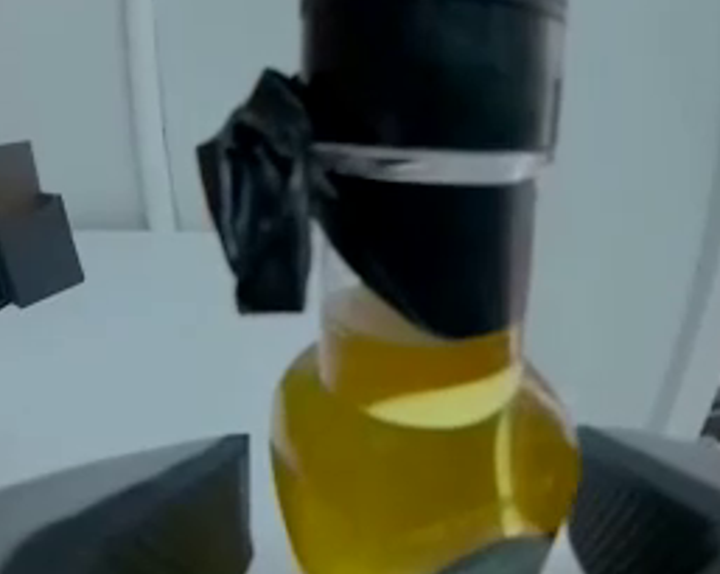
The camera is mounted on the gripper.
Depth-wise, pixel x=57, y=102 or pixel x=701, y=93: which comes first? Use a full sentence. Of pixel x=57, y=102 and pixel x=701, y=93, the one in front from the camera's view is pixel x=701, y=93.
Estimate the camera's range to pixel x=214, y=57. Use a full sentence. Measured from the camera, pixel x=214, y=57 is 509 mm away.
Looking at this photo, what's the depth of pixel x=82, y=281? Use a full sentence. The camera sees pixel x=82, y=281 at a depth of 429 mm.
Is pixel x=696, y=203 nearer to the camera than pixel x=261, y=343, or the other way round? Use a full sentence. In the comparison between pixel x=261, y=343 and pixel x=696, y=203, the closer to the camera is pixel x=261, y=343.
Estimate the real-world distance between pixel x=278, y=357 and pixel x=57, y=102. Use a full sentence. distance from pixel x=278, y=357 to pixel x=57, y=102 is roughly 582 mm
How far off is pixel x=214, y=57 from pixel x=701, y=93? Use a full sentence. In the real scene, pixel x=701, y=93 and pixel x=214, y=57 are separated by 692 mm, point to point.
What depth does the camera see pixel x=278, y=357 at? Use a full sentence. In camera coordinates, pixel x=278, y=357 has a depth of 323 mm.
How far is it from pixel x=82, y=281 over to pixel x=261, y=343? Use a full sentence. A string stretched from pixel x=82, y=281 to pixel x=261, y=343 would measure 250 mm.
